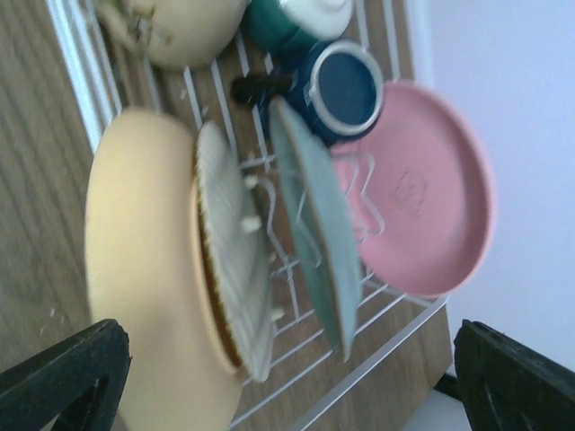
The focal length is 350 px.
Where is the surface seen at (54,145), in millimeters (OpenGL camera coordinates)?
(-162, 49, -243)

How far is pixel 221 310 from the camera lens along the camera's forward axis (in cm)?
16.3

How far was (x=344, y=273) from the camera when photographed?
19.2cm

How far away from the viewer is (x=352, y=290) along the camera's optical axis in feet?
0.657

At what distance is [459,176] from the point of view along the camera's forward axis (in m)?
0.280

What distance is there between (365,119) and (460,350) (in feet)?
0.734

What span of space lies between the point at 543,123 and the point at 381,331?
346 millimetres

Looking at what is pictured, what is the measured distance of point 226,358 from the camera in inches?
6.42

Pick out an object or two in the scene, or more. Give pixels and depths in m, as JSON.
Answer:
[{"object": "pink plate", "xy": [422, 202], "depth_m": 0.323}]

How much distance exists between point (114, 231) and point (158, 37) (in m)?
0.168

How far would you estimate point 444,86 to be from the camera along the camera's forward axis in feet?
1.666

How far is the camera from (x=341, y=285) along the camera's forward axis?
0.188 m

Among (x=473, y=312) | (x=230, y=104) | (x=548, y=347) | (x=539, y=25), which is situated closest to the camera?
(x=230, y=104)

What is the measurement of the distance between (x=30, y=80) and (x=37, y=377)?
244mm

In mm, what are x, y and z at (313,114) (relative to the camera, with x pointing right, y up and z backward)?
(21, 76, -265)

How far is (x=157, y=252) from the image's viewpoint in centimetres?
14.0

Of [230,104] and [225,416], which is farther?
[230,104]

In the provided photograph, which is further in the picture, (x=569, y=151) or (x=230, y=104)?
(x=569, y=151)
